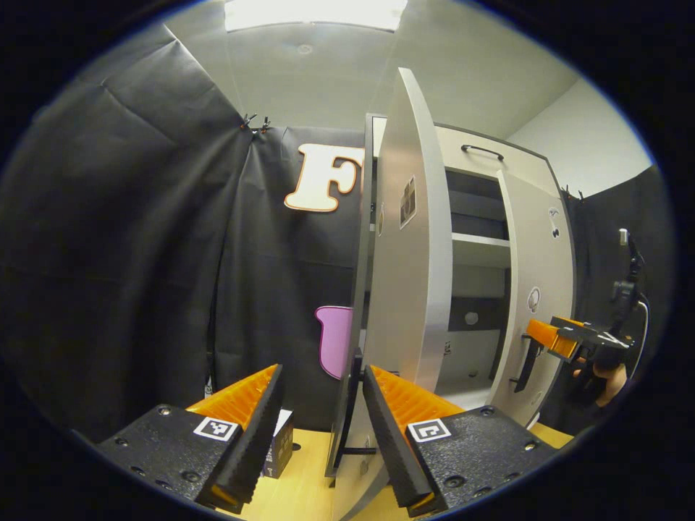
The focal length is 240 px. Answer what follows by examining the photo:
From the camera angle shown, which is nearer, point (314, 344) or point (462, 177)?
point (462, 177)

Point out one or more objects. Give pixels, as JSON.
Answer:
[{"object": "small book", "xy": [277, 453]}, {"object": "wooden tabletop", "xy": [308, 485]}]

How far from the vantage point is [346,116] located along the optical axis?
1.599 m

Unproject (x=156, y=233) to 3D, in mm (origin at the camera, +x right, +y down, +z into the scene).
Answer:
(-381, -65, 344)

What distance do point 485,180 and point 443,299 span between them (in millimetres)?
470

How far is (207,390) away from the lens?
46.7 cm

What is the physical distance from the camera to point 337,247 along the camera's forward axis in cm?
70.5

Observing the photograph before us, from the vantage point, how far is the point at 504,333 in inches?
22.87

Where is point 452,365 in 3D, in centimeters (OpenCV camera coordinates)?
(32.4, 35.3, 57.7)

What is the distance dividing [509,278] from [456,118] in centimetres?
179.3

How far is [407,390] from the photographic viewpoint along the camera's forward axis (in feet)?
0.332

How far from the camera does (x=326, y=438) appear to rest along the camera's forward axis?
0.557 metres

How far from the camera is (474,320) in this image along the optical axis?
2.000 ft

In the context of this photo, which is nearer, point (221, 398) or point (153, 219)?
point (221, 398)

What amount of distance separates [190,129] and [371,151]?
1.474ft

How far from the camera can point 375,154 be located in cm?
41.7

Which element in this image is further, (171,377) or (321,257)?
(321,257)

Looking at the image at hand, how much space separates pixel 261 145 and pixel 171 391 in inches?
39.35
